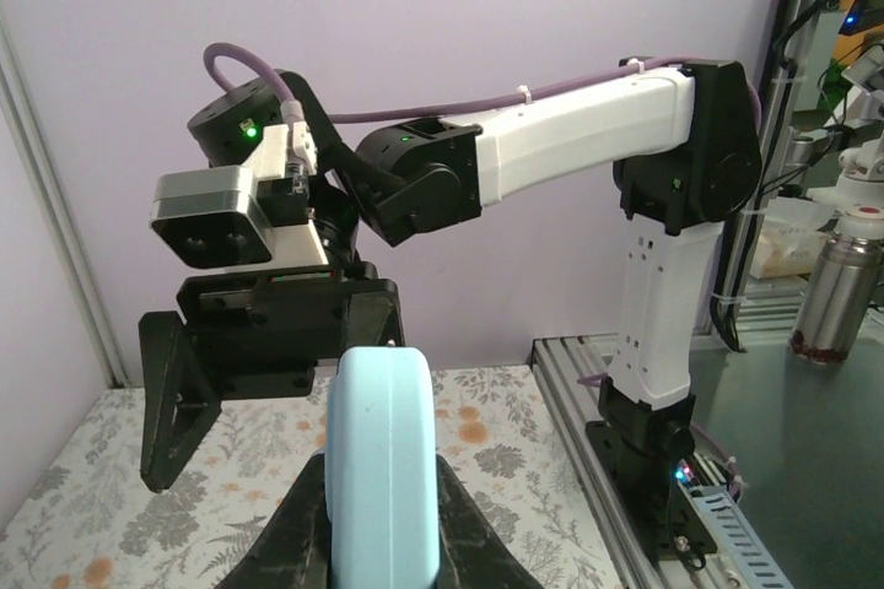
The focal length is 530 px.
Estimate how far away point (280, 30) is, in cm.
69.5
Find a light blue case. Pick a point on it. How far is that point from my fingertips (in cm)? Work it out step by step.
Where the fingertips would meet: pixel (377, 485), depth ≈ 9.5 cm
Light blue case: pixel (381, 447), depth ≈ 6.7 cm
Ahead = object depth - fingertip depth = 6.7 - 9.5 = -2.8 cm
Right of the fingertips ≈ 0.0 cm
Down from the fingertips ≈ -1.5 cm
Distance = √(ahead² + right² + down²) = √((-2.8)² + 0.0² + (-1.5)²) = 3.2 cm
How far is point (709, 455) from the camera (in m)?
0.642
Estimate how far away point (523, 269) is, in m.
0.846
